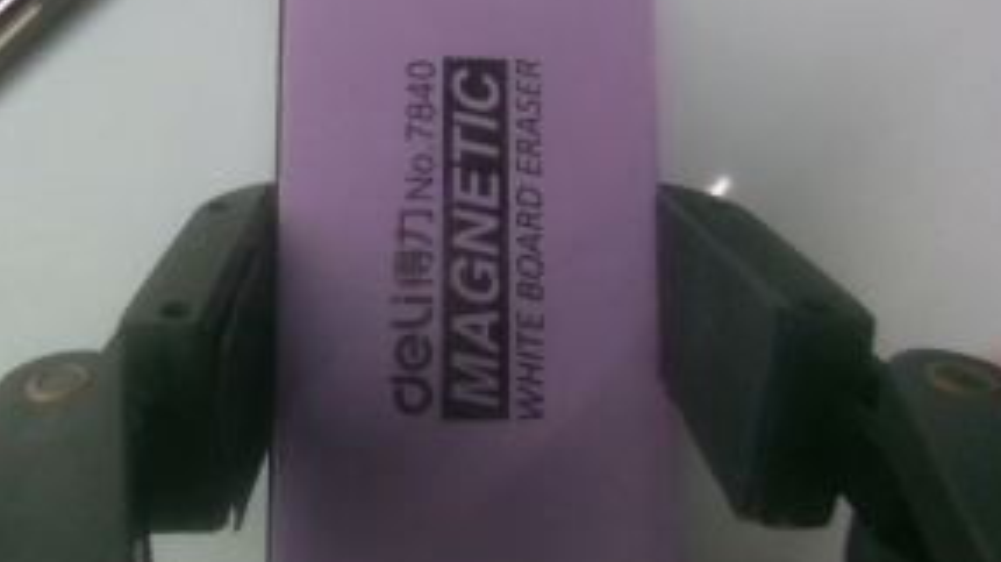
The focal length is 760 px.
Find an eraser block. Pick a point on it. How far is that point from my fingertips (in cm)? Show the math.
Where the fingertips would meet: at (455, 246), depth ≈ 11.4 cm
Eraser block: at (476, 493), depth ≈ 8.5 cm
Forward = object depth − fingertip depth = 8.5 − 11.4 = -2.9 cm
Right of the fingertips ≈ 0.0 cm
Down from the fingertips ≈ 2.6 cm
Total distance = √(forward² + right² + down²) = √((-2.9)² + 0.0² + 2.6²) = 3.9 cm
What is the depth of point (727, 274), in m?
0.074
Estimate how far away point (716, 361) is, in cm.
7.6
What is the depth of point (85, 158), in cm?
13.0
